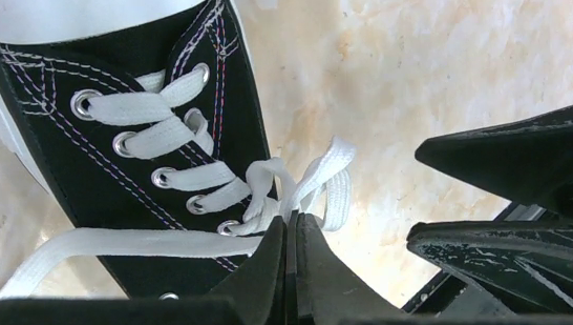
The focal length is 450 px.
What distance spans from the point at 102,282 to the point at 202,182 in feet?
0.241

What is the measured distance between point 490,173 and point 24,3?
182 mm

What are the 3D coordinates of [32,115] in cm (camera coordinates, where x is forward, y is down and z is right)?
(13.1, -1.4, -7.3)

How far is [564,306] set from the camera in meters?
0.165

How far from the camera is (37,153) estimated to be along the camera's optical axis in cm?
13.7

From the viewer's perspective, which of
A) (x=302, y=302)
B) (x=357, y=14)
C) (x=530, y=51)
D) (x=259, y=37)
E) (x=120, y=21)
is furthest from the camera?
(x=530, y=51)

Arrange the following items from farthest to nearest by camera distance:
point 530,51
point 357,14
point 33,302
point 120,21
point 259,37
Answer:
point 530,51 → point 357,14 → point 259,37 → point 120,21 → point 33,302

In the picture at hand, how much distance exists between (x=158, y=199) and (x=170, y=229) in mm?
12

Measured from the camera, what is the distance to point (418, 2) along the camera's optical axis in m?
0.271

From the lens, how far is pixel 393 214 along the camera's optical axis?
0.309 meters

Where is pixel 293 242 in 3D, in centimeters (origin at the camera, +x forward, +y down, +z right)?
(11.9, 2.1, 0.2)

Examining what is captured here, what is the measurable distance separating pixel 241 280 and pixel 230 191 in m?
0.069

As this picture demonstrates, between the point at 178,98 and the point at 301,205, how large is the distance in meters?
0.054

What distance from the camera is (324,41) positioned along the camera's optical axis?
234 mm

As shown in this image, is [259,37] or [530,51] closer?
[259,37]

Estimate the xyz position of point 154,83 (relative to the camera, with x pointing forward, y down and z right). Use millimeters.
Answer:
(146, -25, -42)

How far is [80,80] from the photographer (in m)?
0.128

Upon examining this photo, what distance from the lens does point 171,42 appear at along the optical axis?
0.481 feet

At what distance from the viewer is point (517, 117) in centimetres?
39.1

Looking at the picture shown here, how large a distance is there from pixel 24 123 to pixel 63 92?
0.017 metres

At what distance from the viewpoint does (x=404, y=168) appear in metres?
0.304

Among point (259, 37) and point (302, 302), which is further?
point (259, 37)
